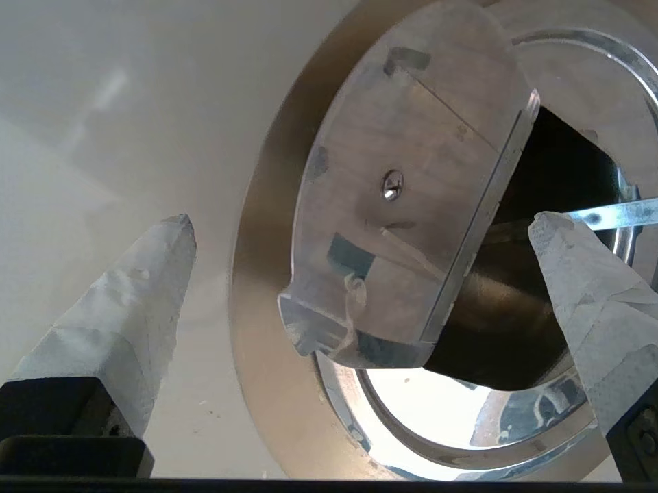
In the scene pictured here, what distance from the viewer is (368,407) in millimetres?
207

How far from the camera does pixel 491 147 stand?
0.184 metres

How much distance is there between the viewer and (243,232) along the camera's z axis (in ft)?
0.550

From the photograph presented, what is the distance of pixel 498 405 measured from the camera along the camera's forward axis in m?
0.242

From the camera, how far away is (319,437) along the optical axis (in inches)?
8.05

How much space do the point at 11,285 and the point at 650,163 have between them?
0.986 ft

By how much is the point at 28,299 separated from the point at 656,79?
29.3 cm

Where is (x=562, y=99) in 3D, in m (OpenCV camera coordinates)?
(0.109, -0.069, 0.208)

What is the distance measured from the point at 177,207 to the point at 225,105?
0.040 m

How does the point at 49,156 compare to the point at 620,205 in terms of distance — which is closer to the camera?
the point at 49,156

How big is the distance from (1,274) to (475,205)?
7.03 inches

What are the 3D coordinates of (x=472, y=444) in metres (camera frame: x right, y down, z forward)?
(0.078, 0.108, 0.240)

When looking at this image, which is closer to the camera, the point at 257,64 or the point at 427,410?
the point at 257,64

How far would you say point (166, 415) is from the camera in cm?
17.2

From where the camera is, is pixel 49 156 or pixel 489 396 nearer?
pixel 49 156

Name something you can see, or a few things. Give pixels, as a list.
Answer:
- stainless lid [400, 205]

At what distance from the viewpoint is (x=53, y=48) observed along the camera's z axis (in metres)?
0.134

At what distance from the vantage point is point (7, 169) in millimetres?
136
